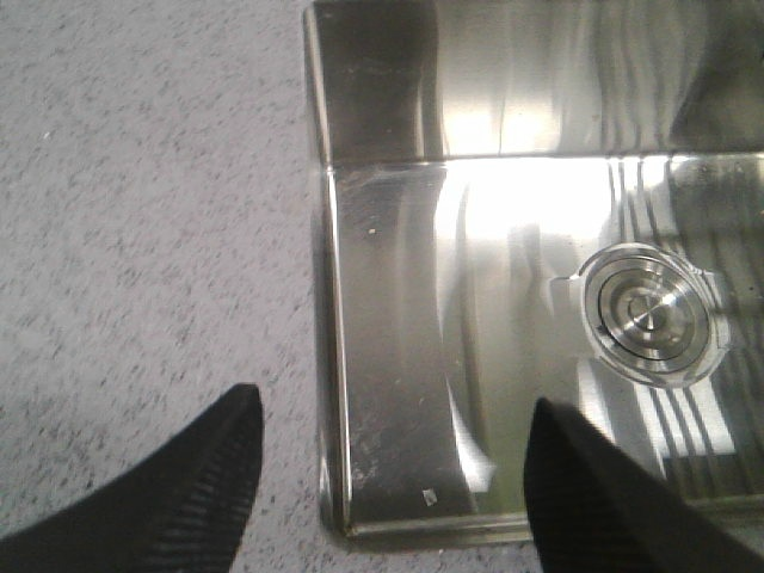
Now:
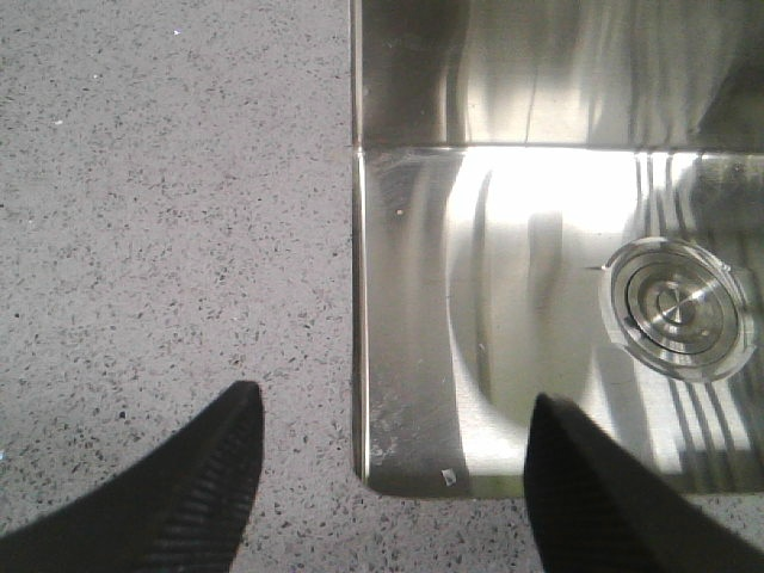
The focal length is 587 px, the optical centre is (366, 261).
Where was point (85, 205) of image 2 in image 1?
[45, 268]
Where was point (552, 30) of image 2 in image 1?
[515, 48]
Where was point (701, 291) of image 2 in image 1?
[672, 296]
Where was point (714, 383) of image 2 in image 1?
[689, 388]
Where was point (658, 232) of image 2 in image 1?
[631, 237]
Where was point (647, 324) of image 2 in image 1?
[619, 331]
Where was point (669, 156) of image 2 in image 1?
[640, 160]
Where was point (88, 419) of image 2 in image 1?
[57, 491]
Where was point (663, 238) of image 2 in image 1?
[634, 243]
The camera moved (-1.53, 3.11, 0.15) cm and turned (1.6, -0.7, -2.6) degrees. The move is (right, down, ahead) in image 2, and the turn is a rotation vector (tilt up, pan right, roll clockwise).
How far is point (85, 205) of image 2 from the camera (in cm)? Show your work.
Same point in image 1: (45, 268)
Lens distortion: small
Corrected for the turn = (45, 268) rotated by (-1.6, 0.7, 2.6) degrees = (54, 270)
Disparity in y = 270 - 205 = 65 px
Pixels from centre = 270 - 261 = 9 px
Depth = (focal length * move down - pixels from centre * move ahead) / disparity = (587 * 3.11 - 9 * 0.15) / 65 = (1825.57 - 1.35) / 65 = 1824.22 / 65 = 28.1 cm
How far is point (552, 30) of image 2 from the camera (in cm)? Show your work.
Same point in image 1: (515, 48)
Lens distortion: small
Corrected for the turn = (515, 48) rotated by (-1.6, 0.7, 2.6) degrees = (530, 73)
Disparity in y = 73 - 30 = 43 px
Pixels from centre = 73 - 261 = -188 px
Depth = (focal length * move down - pixels from centre * move ahead) / disparity = (587 * 3.11 - (-188) * 0.15) / 43 = (1825.57 - (-28.2)) / 43 = 1853.77 / 43 = 43.1 cm
